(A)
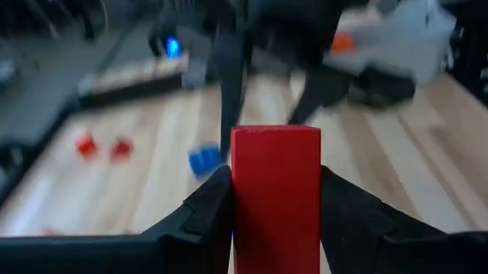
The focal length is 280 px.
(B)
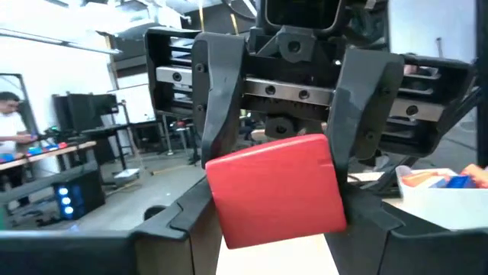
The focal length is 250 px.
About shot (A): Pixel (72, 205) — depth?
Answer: 41.4 centimeters
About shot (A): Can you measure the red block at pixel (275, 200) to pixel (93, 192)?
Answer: 41.5 centimeters
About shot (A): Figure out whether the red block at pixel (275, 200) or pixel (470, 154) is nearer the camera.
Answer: the red block at pixel (275, 200)
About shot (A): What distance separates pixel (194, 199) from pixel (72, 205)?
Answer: 42.2 centimeters
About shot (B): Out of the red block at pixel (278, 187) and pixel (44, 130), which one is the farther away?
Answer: pixel (44, 130)
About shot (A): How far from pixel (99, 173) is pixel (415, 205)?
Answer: 44.6 centimeters
